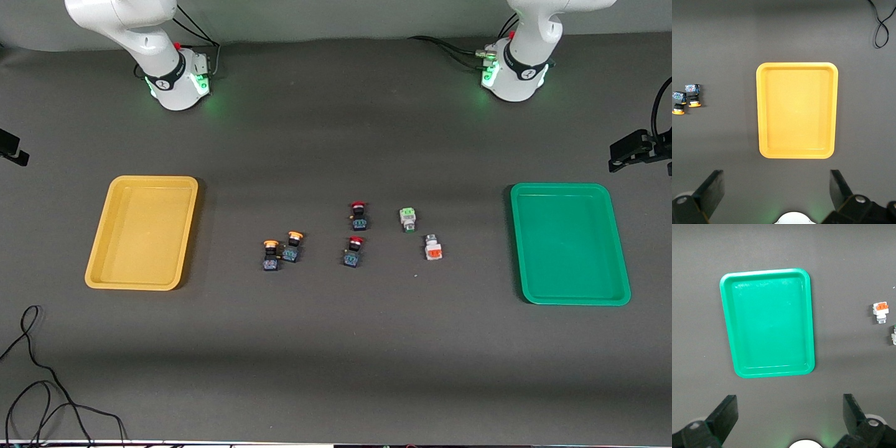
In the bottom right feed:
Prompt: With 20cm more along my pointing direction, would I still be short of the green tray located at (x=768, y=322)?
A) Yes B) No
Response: A)

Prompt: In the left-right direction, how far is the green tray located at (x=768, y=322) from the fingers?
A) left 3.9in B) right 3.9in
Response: A)

